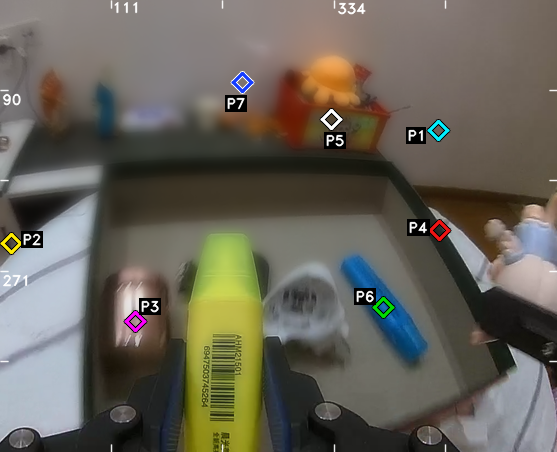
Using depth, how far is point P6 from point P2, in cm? 100
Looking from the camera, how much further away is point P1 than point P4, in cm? 121
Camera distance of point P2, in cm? 77
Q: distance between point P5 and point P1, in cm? 80
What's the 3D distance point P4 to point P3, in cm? 25
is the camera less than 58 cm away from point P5 No
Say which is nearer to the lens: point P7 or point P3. point P3
